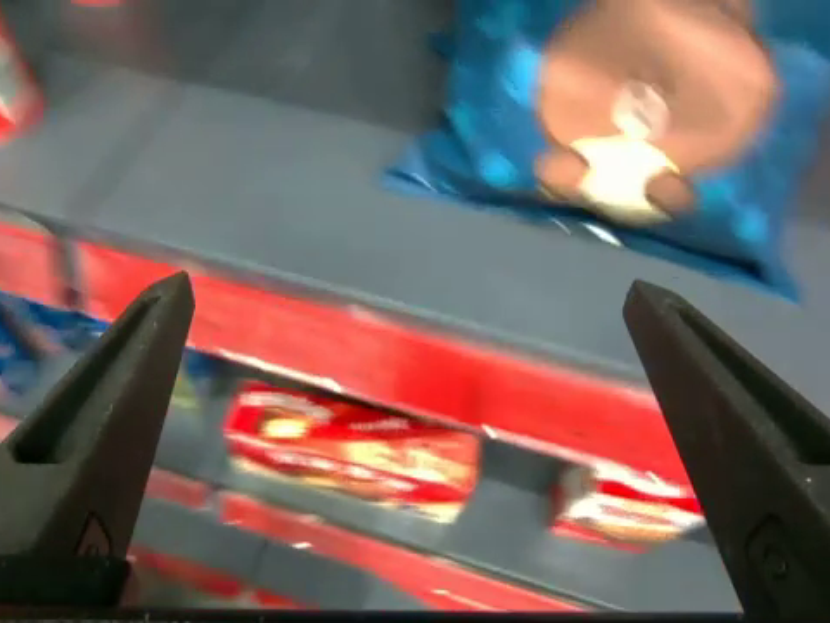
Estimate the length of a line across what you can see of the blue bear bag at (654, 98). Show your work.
Actual size ≈ 15.9 cm
Endpoints: (449, 41), (817, 143)
Size in pixels = √((817 − 449)² + (143 − 41)²) = 382 px
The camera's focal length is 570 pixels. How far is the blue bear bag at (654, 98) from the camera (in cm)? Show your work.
Depth = focal length × actual size ÷ size in pixels = 570 × 15.9 ÷ 382 = 23.7 cm
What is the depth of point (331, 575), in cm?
68.2
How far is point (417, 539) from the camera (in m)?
0.60
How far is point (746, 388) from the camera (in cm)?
9.1
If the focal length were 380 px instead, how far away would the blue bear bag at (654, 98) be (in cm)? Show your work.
Depth = focal length × actual size ÷ size in pixels = 380 × 15.9 ÷ 382 = 15.8 cm
